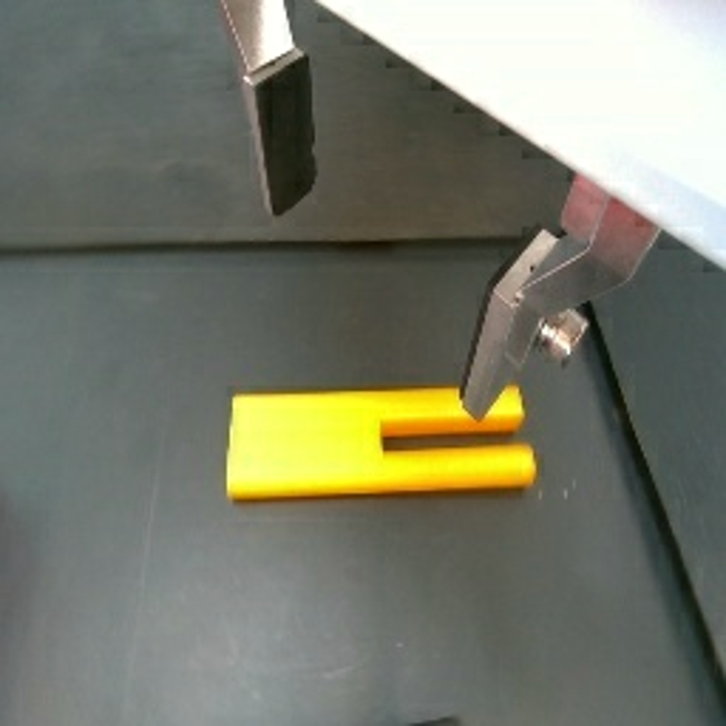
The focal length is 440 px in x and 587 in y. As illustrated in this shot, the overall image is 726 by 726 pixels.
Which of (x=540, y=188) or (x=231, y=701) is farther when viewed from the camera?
(x=540, y=188)

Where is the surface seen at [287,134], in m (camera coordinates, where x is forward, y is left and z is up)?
(0.143, 0.022, 0.056)

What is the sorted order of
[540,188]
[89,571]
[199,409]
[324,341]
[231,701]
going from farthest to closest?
1. [540,188]
2. [324,341]
3. [199,409]
4. [89,571]
5. [231,701]

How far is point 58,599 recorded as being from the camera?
0.20m

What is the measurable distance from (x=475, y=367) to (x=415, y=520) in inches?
4.38

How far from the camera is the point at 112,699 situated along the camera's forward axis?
18.2 centimetres

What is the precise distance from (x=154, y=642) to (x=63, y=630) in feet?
0.13

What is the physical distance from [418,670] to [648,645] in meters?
0.10

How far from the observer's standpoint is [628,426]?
24.3cm

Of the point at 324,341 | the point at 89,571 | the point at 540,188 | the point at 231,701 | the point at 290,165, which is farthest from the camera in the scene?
the point at 540,188

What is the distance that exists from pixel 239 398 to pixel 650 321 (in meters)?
0.23

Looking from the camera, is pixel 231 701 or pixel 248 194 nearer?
pixel 231 701

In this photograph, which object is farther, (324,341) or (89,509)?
(324,341)

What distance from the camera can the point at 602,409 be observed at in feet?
0.81

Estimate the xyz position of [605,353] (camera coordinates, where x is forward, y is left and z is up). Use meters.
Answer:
(0.258, -0.147, 0.004)

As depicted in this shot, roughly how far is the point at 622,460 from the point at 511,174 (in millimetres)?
146

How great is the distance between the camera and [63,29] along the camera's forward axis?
257 millimetres

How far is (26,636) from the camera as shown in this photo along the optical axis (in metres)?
0.19

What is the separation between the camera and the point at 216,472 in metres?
0.23

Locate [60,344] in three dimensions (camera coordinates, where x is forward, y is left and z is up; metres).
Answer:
(0.257, 0.172, 0.008)

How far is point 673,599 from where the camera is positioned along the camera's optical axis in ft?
0.67

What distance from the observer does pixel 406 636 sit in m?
0.20

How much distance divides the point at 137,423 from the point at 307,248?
0.13 meters
